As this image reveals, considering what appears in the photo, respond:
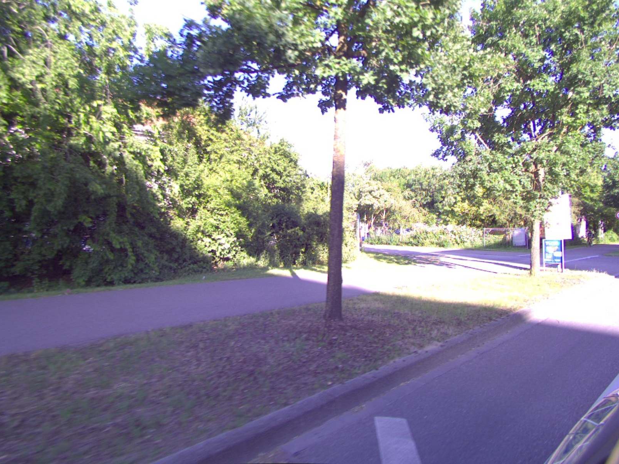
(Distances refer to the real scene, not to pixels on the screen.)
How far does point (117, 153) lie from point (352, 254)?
11364 mm

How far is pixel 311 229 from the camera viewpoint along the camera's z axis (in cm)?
1603

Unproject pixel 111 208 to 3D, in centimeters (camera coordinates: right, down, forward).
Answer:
(-585, -66, 1100)

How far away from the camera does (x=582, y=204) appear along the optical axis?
46.0 metres

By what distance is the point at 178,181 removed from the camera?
39.5ft

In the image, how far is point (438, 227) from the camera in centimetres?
3790

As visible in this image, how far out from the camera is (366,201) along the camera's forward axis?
40.8 meters

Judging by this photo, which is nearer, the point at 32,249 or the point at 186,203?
the point at 32,249

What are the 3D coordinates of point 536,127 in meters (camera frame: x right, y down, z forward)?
(6.96, -3.11, 12.29)

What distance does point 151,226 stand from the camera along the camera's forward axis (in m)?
11.7

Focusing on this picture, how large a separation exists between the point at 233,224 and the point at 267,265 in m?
2.31

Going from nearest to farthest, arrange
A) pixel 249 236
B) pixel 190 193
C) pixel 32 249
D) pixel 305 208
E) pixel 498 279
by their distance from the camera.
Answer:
1. pixel 32 249
2. pixel 498 279
3. pixel 190 193
4. pixel 249 236
5. pixel 305 208

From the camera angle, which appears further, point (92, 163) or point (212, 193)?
point (212, 193)

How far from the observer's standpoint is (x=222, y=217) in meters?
13.2

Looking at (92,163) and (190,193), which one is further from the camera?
(190,193)

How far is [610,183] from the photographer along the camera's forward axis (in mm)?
34725

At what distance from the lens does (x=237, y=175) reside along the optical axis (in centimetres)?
1525

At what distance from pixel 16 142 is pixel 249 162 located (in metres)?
11.3

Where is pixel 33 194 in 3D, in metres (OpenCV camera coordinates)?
(-6.53, -0.86, 8.67)

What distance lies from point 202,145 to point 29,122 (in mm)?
8281

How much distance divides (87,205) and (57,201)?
4.80 feet

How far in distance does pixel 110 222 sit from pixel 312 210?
8.94 m

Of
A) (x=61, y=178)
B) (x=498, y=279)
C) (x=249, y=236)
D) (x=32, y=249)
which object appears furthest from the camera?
(x=249, y=236)
